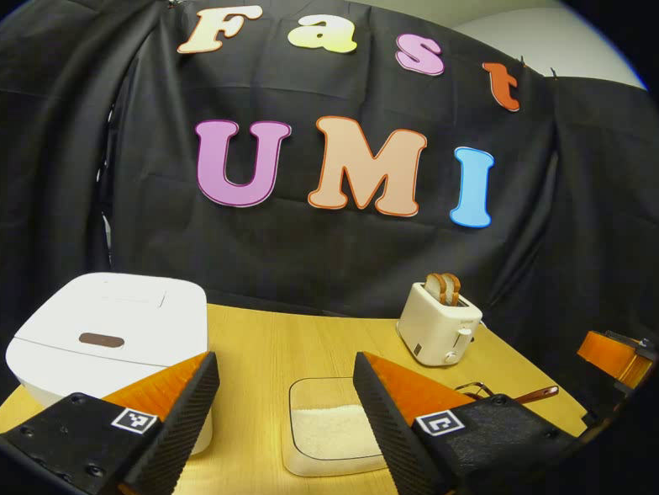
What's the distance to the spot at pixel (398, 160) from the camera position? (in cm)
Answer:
Approximately 70.9 cm.
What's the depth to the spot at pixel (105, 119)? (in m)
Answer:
Approximately 0.485 m.
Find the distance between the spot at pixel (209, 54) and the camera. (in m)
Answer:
Approximately 0.574 m.
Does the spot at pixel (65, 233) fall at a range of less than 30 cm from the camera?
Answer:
No.
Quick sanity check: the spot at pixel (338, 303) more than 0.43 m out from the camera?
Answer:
Yes.
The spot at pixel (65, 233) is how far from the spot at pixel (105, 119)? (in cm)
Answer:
Approximately 39.6 cm.
